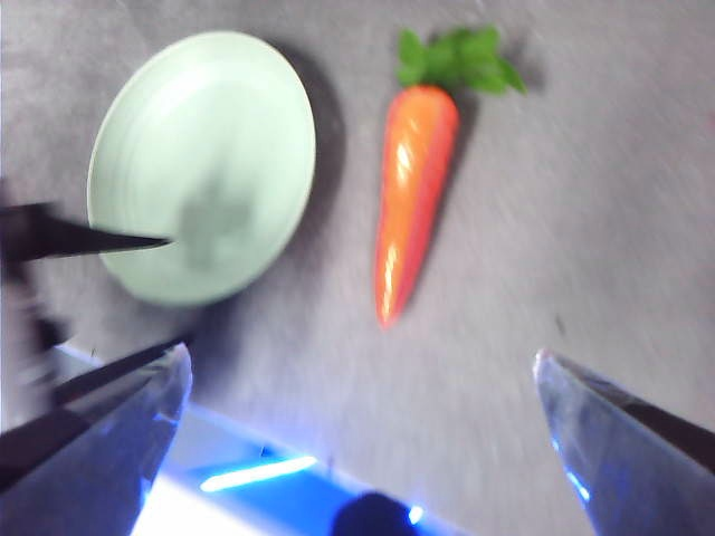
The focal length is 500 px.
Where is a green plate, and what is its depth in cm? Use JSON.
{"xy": [201, 156], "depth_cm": 39.2}
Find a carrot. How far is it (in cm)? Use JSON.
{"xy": [410, 190], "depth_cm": 29.4}
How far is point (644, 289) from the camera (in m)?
0.27
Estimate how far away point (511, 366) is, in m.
0.29
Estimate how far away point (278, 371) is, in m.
0.34
